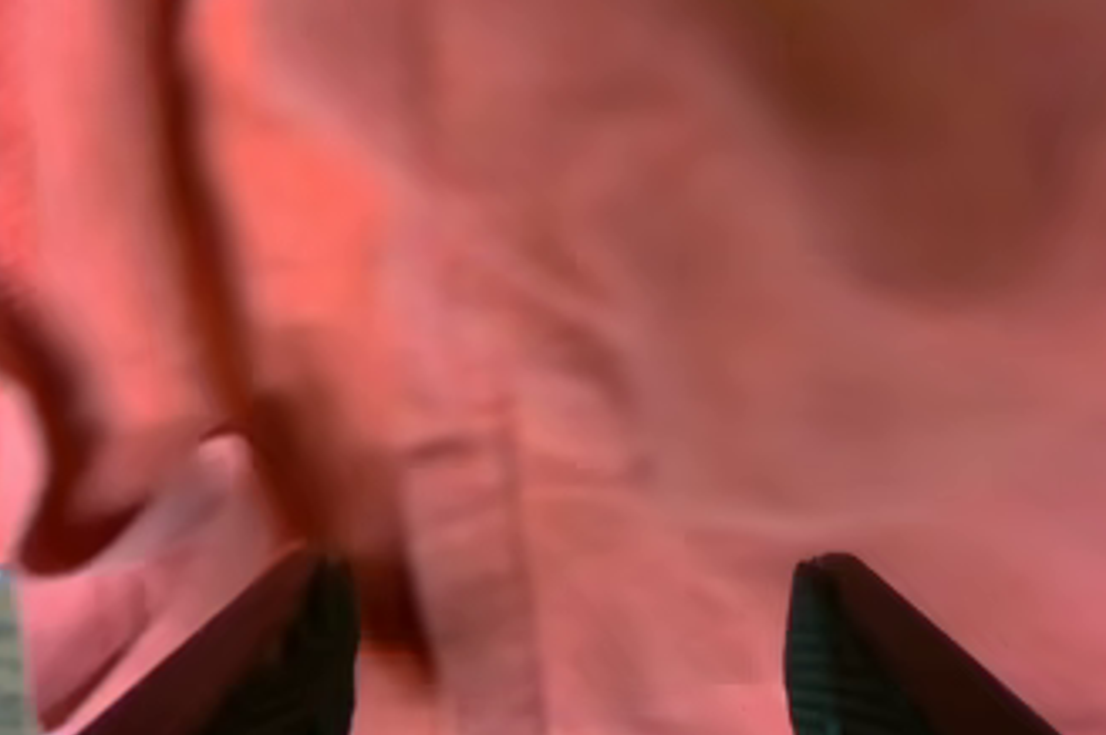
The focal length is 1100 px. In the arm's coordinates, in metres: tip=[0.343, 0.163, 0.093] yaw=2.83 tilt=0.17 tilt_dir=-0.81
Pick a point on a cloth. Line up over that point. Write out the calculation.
Cloth: pixel (551, 116)
Going straight down, the gripper lands at: (649, 246)
Offset right in the image ~ -0.016 m
Offset up in the image ~ 0.021 m
Image right, in the arm's axes = (cos(yaw), sin(yaw)) = (cos(2.83), sin(2.83)) = (-0.952, 0.307)
Image up, in the arm's axes = (-sin(yaw), cos(yaw)) = (-0.307, -0.952)
Move = offset right * image right + offset up * image up = -0.016 * (-0.952, 0.307) + 0.021 * (-0.307, -0.952) = (0.009, -0.025) m
Target = tip + move = (0.343, 0.163) + (0.009, -0.025) = (0.352, 0.138) m
Length of the move = sqrt(0.009**2 + (-0.025)**2) = 0.027 m
Lined up already (within 0.02 m)? 0.027 >= 0.02, so no
